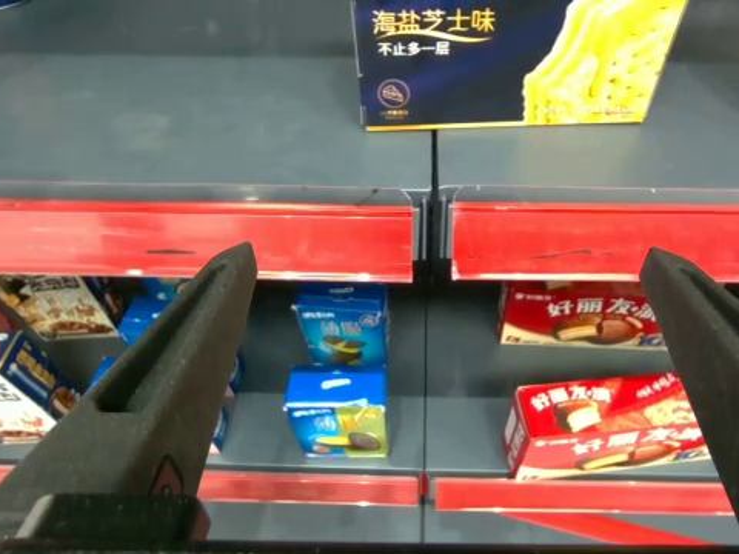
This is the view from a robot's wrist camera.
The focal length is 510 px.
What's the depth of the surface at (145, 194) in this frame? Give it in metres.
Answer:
~0.268 m
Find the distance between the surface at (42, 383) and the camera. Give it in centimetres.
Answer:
~56.9 cm
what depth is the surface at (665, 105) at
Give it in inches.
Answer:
~11.2 in
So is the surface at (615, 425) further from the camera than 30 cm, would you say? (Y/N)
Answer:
Y
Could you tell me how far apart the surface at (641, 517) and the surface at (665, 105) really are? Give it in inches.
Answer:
~20.1 in
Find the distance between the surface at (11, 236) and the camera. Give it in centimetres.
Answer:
~27.9 cm
